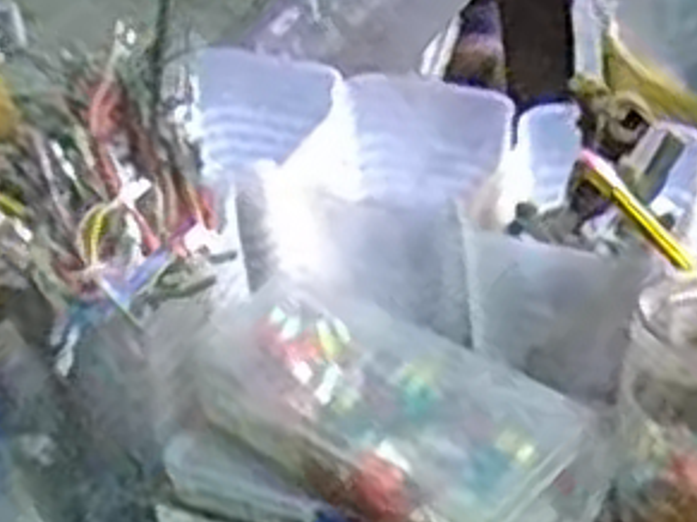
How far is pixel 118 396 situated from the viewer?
59.7 cm

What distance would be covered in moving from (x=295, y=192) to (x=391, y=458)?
0.454 ft

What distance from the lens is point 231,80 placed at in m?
0.761

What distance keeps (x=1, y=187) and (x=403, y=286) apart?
0.170m

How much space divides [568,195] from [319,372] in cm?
13.6

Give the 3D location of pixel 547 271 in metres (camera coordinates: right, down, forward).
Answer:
(0.078, 0.004, 0.590)

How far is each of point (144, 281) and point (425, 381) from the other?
0.117 metres

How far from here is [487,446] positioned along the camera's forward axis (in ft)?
1.896

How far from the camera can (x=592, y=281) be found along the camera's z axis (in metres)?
0.577

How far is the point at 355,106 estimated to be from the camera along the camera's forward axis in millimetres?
711

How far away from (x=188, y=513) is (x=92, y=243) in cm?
11.8

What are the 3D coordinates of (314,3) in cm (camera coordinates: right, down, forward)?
(-1.9, -14.9, 87.0)

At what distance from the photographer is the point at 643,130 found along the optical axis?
0.640 meters

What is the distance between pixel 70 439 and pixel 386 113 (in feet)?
0.748

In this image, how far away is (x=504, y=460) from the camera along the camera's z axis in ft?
1.881

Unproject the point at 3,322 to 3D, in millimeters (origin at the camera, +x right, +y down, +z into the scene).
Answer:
(-126, 22, 560)

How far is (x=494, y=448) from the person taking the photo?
0.576 m

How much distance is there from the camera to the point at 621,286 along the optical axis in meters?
0.573
